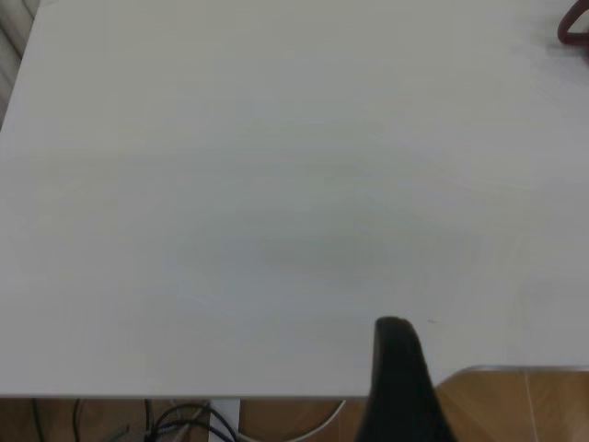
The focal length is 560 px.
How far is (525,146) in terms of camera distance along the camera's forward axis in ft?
1.760

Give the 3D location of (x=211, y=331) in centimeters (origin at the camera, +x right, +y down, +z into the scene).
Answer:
(-7.5, 8.7, 47.2)

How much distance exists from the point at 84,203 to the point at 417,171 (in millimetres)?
315

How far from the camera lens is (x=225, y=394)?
17.67 inches

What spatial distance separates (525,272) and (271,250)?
0.218 m

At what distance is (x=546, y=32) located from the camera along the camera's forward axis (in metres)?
0.598

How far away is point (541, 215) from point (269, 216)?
0.797 ft

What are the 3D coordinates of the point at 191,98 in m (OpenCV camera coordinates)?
(-0.112, -0.133, 0.584)

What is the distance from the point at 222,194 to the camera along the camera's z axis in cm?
53.1

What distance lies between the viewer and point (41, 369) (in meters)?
0.465

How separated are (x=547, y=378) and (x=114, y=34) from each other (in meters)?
1.176

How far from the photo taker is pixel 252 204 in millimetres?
524

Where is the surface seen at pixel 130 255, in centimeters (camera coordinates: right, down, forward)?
(-15.3, 2.5, 50.7)

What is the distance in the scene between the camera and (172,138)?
562mm

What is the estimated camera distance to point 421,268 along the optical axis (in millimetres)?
487

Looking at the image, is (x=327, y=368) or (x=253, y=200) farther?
(x=253, y=200)

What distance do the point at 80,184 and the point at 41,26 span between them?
225 millimetres

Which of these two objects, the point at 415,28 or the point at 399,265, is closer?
the point at 399,265

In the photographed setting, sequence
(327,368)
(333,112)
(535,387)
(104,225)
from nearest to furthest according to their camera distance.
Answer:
1. (327,368)
2. (104,225)
3. (333,112)
4. (535,387)

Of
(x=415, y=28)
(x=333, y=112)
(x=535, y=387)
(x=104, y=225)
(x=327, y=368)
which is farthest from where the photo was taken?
(x=535, y=387)

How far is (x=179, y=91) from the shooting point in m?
0.588

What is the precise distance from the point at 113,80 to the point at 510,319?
45.5 cm

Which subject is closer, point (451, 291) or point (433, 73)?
point (451, 291)
